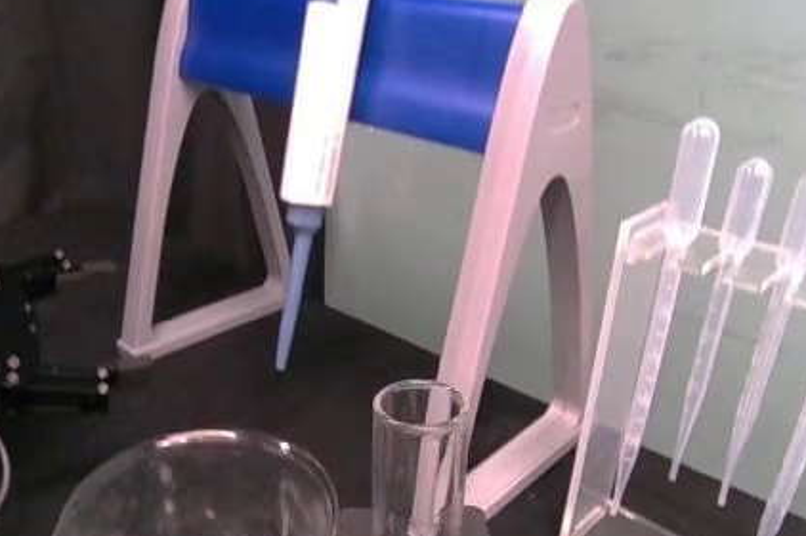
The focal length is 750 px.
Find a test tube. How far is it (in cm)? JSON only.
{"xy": [424, 453], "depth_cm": 13.5}
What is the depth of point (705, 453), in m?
0.779
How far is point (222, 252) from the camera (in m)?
1.007
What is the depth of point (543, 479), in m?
0.465
